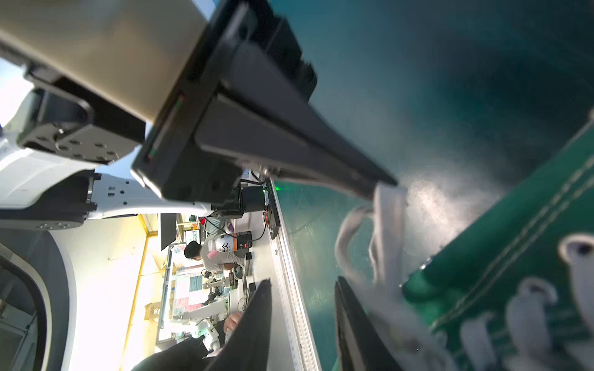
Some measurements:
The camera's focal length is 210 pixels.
**Question:** Estimate the camera's range to the spot at (323,243).
**Answer:** Roughly 10.6 inches.

**Question:** Depth estimate for the spot at (415,69), please.
**Answer:** 5.4 inches.

**Question:** Give the depth of the spot at (385,109) relative to the camera.
**Answer:** It's 6.4 inches away.

